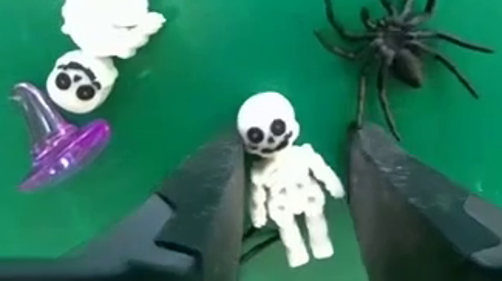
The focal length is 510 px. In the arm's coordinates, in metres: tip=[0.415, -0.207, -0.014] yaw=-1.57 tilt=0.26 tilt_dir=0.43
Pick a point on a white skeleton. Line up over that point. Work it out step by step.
White skeleton: at (289, 169)
Spot straight below the gripper: (304, 156)
Gap right in the picture ≈ -0.003 m
Gap up in the picture ≈ 0.002 m
Picture right, in the arm's axes = (cos(yaw), sin(yaw)) = (cos(-1.57), sin(-1.57)) = (0.001, -1.000)
Picture up, in the arm's axes = (-sin(yaw), cos(yaw)) = (1.000, 0.001)
Move = gap right × picture right + gap up × picture up = -0.003 × (0.001, -1.000) + 0.002 × (1.000, 0.001) = (0.002, 0.003) m
New position = tip + move = (0.415, -0.207) + (0.002, 0.003) = (0.417, -0.204) m
Distance to move = √(0.002² + 0.003²) = 0.004 m
Already lined up (within 0.02 m)? 0.004 < 0.02, so yes
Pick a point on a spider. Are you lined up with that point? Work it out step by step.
Spider: at (396, 40)
Spot straight below the gripper: (304, 156)
Gap right in the picture ≈ 0.016 m
Gap up in the picture ≈ 0.026 m
Picture right, in the arm's axes = (cos(yaw), sin(yaw)) = (cos(-1.57), sin(-1.57)) = (0.001, -1.000)
Picture up, in the arm's axes = (-sin(yaw), cos(yaw)) = (1.000, 0.001)
Move = gap right × picture right + gap up × picture up = 0.016 × (0.001, -1.000) + 0.026 × (1.000, 0.001) = (0.026, -0.016) m
New position = tip + move = (0.415, -0.207) + (0.026, -0.016) = (0.441, -0.223) m
Distance to move = √(0.026² + (-0.016)²) = 0.031 m
Lined up (within 0.02 m)? 0.031 ≥ 0.02, so no
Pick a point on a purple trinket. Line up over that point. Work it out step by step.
Purple trinket: at (67, 145)
Spot straight below the gripper: (304, 156)
Gap right in the picture ≈ -0.046 m
Gap up in the picture ≈ 0.006 m
Picture right, in the arm's axes = (cos(yaw), sin(yaw)) = (cos(-1.57), sin(-1.57)) = (0.001, -1.000)
Picture up, in the arm's axes = (-sin(yaw), cos(yaw)) = (1.000, 0.001)
Move = gap right × picture right + gap up × picture up = -0.046 × (0.001, -1.000) + 0.006 × (1.000, 0.001) = (0.006, 0.046) m
New position = tip + move = (0.415, -0.207) + (0.006, 0.046) = (0.421, -0.161) m
Distance to move = √(0.006² + 0.046²) = 0.046 m
Already lined up (within 0.02 m)? 0.046 ≥ 0.02, so no
